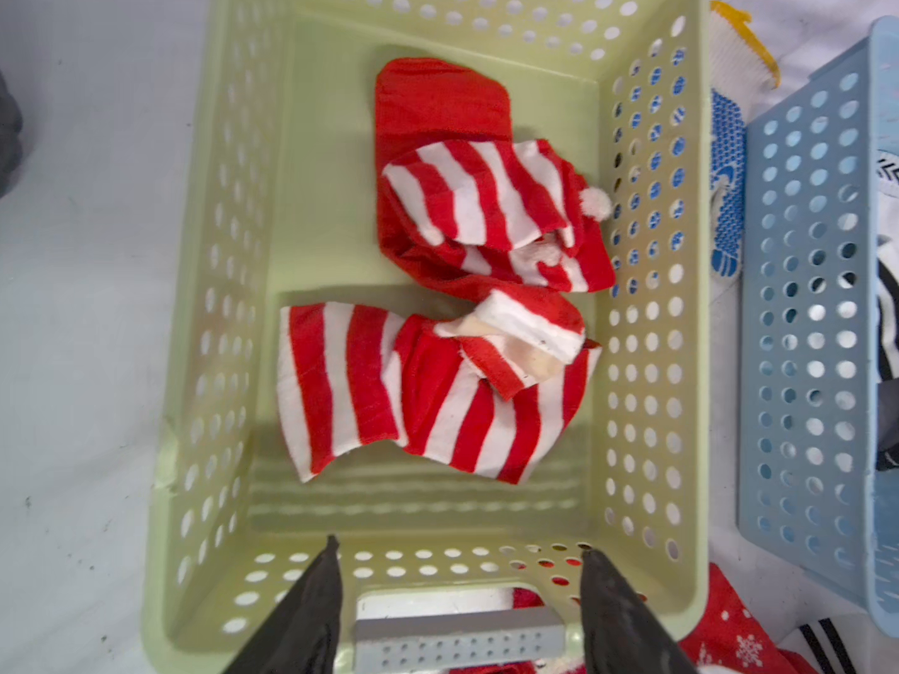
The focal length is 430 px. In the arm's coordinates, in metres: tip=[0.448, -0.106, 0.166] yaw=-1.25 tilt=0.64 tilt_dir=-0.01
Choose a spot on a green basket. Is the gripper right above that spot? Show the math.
Green basket: pixel (212, 353)
Where the gripper would land: (407, 469)
Offset right in the image: about -0.080 m
Offset up in the image: about 0.052 m
Image right, in the arm's axes = (cos(yaw), sin(yaw)) = (cos(-1.25), sin(-1.25)) = (0.315, -0.949)
Image up, in the arm's axes = (-sin(yaw), cos(yaw)) = (0.949, 0.315)
Move = offset right * image right + offset up * image up = -0.080 * (0.315, -0.949) + 0.052 * (0.949, 0.315) = (0.024, 0.092) m
New position = tip + move = (0.448, -0.106) + (0.024, 0.092) = (0.472, -0.014) m
Length of the move = sqrt(0.024^2 + 0.092^2) = 0.095 m
Lined up (within 0.02 m)? 0.095 >= 0.02, so no
